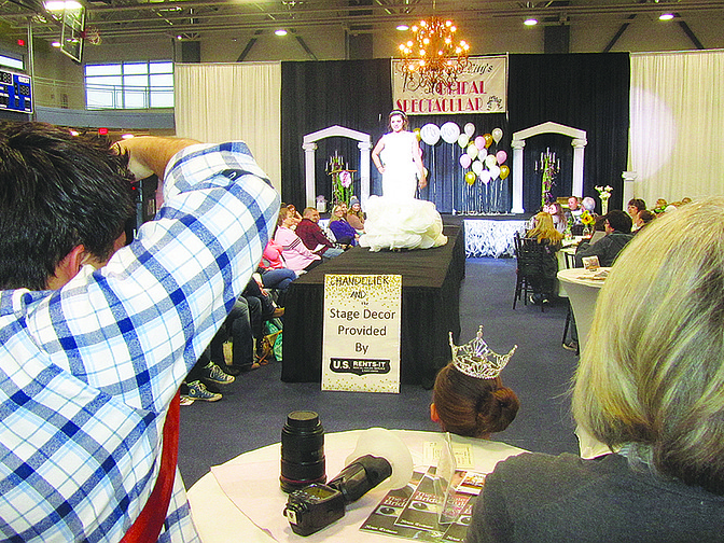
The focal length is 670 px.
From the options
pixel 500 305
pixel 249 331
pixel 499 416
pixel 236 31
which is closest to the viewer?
pixel 499 416

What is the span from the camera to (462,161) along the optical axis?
1368 cm

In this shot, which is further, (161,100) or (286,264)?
(161,100)

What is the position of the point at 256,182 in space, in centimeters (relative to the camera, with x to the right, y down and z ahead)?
(-12, -10, 78)

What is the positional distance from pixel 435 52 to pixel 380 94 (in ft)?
10.6

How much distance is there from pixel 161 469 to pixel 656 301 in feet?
1.96

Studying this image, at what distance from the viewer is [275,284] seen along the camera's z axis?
564 cm

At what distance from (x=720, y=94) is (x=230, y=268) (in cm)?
1427

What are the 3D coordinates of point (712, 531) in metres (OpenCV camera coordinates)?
(0.37, 0.27, 0.70)

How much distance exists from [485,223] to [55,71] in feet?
43.4

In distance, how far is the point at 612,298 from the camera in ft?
2.55

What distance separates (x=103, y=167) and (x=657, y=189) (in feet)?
45.6

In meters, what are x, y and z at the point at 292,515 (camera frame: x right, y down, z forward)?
(-0.14, 0.48, 1.31)

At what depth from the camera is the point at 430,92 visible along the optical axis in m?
12.9

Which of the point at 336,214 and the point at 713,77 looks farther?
the point at 713,77

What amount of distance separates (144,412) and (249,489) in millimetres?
915

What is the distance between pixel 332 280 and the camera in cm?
420

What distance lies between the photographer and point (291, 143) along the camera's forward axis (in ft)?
45.1

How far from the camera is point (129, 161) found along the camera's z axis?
89 cm

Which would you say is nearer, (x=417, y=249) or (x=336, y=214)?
(x=417, y=249)

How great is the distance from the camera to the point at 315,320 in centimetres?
431

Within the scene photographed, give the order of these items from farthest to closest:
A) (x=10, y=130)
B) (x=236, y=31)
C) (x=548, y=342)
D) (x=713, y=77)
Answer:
(x=236, y=31), (x=713, y=77), (x=548, y=342), (x=10, y=130)

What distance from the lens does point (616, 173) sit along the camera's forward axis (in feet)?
43.1
